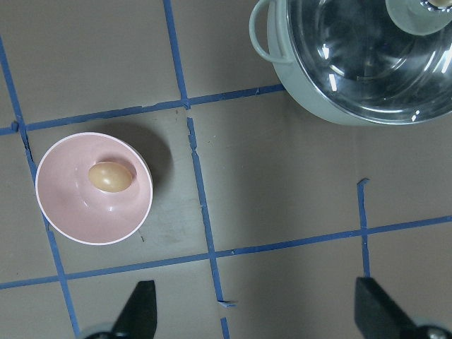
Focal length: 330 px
Aiming the tool tip at the egg seen at (109,176) without moving forward requires 0.177 m left and 0.018 m up.
The approach depth from the fingertips to the egg seen at (109,176) is about 0.295 m.
